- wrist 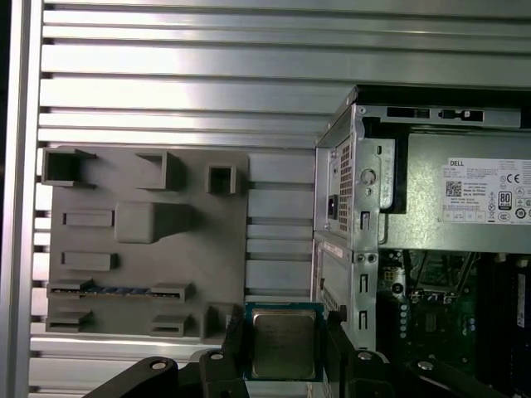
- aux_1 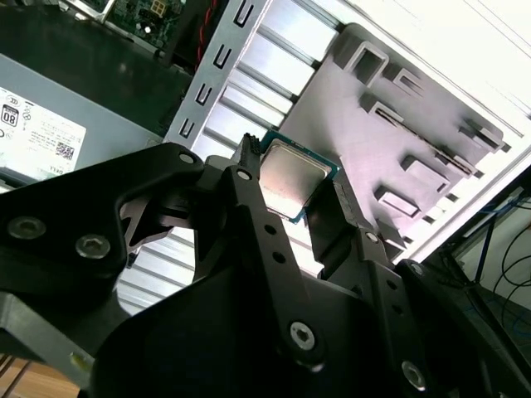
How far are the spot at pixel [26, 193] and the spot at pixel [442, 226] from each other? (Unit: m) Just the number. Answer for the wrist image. 0.422
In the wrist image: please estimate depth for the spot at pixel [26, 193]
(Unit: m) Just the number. 0.373
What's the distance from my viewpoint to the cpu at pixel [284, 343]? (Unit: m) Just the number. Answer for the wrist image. 0.151
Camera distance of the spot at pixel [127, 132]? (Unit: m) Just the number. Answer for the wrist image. 0.375
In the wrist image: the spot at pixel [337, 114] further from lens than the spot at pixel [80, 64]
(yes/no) No
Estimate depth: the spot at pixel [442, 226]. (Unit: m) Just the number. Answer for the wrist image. 0.212
